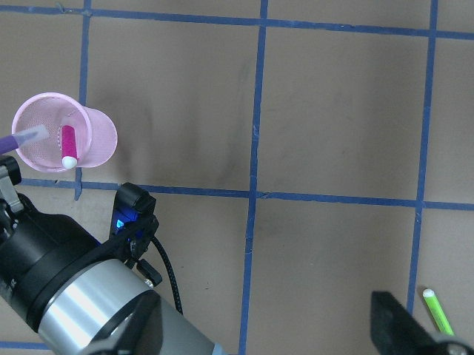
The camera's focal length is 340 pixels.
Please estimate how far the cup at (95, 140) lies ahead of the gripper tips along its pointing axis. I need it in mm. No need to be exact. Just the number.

252

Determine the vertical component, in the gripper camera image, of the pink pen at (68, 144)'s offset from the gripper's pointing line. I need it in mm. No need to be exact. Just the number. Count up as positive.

69

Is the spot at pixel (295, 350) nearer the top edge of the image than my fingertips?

no

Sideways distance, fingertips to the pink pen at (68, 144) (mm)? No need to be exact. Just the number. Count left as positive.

209

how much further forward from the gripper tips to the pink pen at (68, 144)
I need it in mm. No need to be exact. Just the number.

245

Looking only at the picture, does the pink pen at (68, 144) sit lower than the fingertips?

no

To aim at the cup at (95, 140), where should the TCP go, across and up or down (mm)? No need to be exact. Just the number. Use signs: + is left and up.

179, 74

